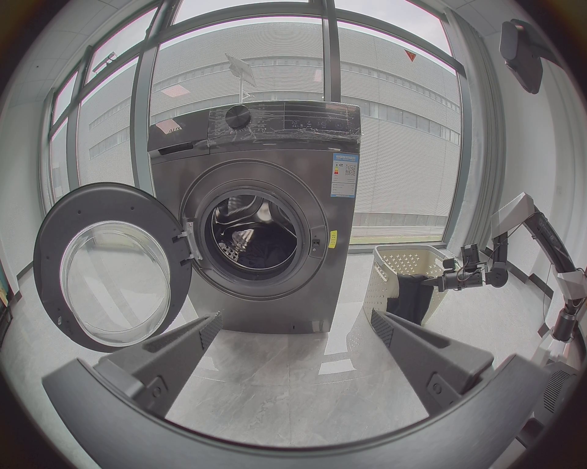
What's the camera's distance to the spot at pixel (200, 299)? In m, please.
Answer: It's about 0.549 m away.
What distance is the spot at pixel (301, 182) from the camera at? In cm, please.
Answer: About 38.2 cm.
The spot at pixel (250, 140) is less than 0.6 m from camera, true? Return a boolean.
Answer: true
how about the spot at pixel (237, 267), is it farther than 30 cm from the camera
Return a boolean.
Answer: true
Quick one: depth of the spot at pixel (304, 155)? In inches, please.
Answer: Its depth is about 13.9 in.
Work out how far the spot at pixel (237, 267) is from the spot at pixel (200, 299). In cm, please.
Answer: Roughly 21.6 cm in a straight line.
